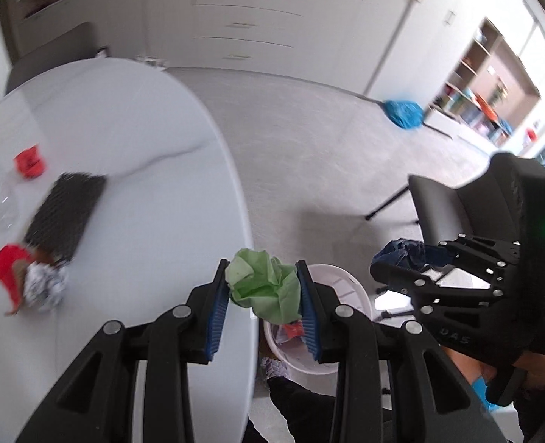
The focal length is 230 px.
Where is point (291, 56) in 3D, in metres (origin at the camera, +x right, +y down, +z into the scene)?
(0.169, -1.303, 1.517)

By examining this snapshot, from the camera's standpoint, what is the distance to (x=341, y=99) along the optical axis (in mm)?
1800

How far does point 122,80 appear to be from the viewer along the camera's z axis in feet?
1.161

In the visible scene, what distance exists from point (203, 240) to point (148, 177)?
11.6cm

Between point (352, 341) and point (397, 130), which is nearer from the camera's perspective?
point (352, 341)

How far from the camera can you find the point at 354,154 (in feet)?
4.882

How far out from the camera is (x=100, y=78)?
351 mm

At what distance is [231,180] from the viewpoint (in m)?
0.295

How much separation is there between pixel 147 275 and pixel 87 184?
0.145m

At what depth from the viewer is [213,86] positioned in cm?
152.1

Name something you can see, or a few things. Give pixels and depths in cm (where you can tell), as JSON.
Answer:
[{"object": "crumpled black-and-white wad", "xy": [44, 289]}, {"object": "crumpled green paper", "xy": [264, 287], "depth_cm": 10.8}, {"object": "black mesh slab", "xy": [66, 217]}, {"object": "red scrap", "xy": [5, 270]}, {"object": "white oval bench", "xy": [122, 148], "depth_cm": 28.2}]

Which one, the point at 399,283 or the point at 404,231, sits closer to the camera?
the point at 399,283

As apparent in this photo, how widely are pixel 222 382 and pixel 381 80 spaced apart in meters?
2.276

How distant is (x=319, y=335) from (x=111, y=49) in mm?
2266

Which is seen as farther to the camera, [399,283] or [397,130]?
[397,130]

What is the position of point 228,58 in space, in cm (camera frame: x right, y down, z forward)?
(-33.9, -130.0, 150.8)

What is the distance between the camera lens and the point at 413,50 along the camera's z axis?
1.290 meters

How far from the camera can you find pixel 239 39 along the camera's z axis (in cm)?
135.9
